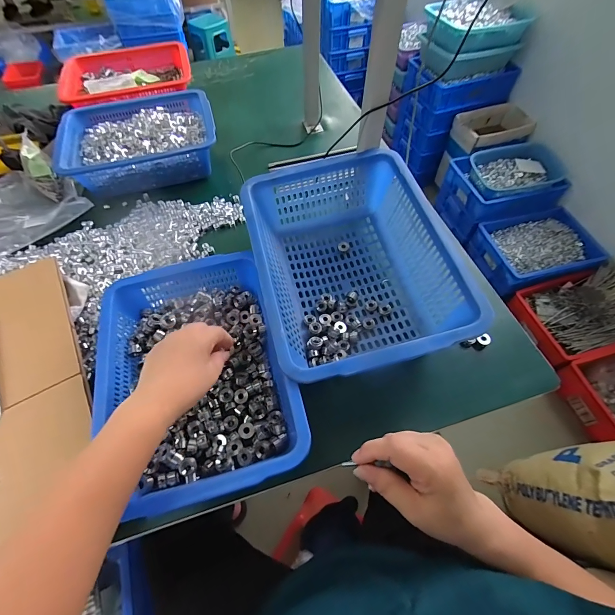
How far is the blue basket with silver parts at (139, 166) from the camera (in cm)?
72.0
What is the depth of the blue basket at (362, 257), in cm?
50.1
